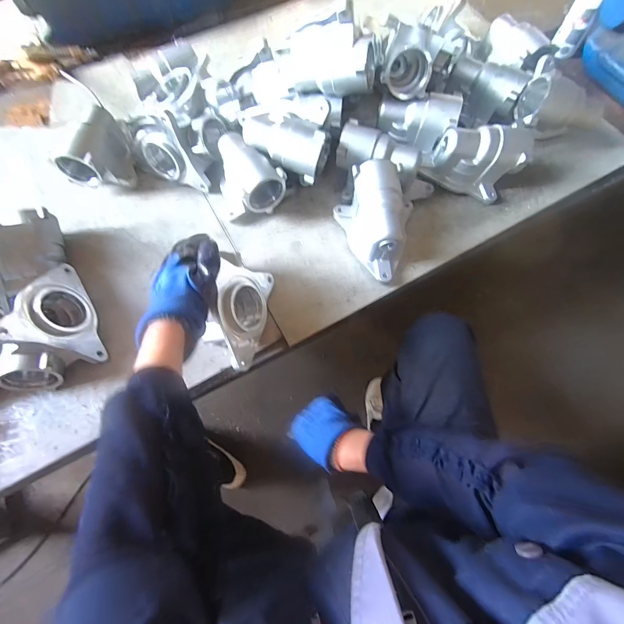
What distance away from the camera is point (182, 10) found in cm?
76.8

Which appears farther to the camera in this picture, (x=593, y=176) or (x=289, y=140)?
(x=593, y=176)

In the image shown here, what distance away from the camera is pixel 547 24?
0.813 m

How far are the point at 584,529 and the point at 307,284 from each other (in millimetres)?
434

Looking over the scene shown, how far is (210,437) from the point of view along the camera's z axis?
85.7cm

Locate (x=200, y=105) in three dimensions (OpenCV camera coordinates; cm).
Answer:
(-19.2, -35.6, 56.8)

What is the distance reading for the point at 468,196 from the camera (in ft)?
1.972

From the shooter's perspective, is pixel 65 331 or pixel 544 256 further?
pixel 544 256

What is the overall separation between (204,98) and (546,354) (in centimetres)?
115.1

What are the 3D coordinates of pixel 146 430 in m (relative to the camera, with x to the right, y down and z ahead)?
(-0.135, 0.097, 0.269)

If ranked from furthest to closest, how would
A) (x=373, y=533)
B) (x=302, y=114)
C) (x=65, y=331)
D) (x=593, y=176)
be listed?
(x=593, y=176)
(x=302, y=114)
(x=65, y=331)
(x=373, y=533)

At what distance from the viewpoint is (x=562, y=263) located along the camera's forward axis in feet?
3.336

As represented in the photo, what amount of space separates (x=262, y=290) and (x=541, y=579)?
443 mm

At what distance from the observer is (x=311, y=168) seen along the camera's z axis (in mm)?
521

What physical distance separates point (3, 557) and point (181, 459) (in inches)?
39.10

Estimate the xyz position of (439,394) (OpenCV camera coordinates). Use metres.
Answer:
(0.193, 0.125, 0.500)

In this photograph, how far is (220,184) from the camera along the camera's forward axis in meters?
0.609

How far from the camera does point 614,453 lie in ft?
2.861

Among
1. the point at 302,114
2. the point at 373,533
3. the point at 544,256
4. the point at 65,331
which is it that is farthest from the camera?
the point at 544,256

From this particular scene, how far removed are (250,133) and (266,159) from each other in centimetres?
5.3

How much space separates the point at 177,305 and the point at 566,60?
1046mm

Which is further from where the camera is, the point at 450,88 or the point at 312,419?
the point at 450,88

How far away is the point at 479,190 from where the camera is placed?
1.946 ft
